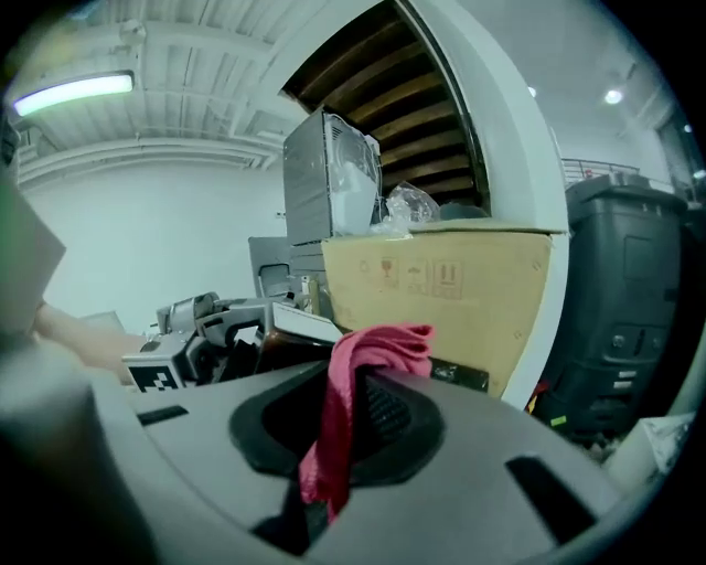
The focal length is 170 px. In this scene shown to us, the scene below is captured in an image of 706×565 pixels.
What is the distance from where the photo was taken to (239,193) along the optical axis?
1.997 m

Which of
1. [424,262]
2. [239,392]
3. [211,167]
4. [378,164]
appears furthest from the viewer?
[211,167]

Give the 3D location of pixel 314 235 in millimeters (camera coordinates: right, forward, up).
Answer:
(-170, 944, 267)

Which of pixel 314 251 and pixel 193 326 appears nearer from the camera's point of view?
pixel 193 326

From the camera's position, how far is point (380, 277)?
0.363 metres

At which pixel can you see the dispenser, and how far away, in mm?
(296,322), 118 mm

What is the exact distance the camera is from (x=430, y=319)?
12.07 inches

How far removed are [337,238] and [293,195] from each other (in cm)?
75.3

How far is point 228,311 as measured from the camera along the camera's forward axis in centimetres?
15.8

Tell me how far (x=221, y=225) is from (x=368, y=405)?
2571 mm

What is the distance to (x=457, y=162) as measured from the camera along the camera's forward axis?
129.0 centimetres

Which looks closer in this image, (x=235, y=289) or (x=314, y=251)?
(x=314, y=251)

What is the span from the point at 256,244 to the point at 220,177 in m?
1.112

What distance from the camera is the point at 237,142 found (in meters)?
1.509

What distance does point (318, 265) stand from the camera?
965mm

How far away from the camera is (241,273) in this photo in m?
2.115

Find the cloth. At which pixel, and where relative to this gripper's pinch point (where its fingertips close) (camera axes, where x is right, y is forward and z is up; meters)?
[370, 351], offset (0.024, -0.005, 0.008)

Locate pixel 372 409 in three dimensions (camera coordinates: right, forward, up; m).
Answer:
(0.017, 0.084, -0.076)

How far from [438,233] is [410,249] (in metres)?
0.059
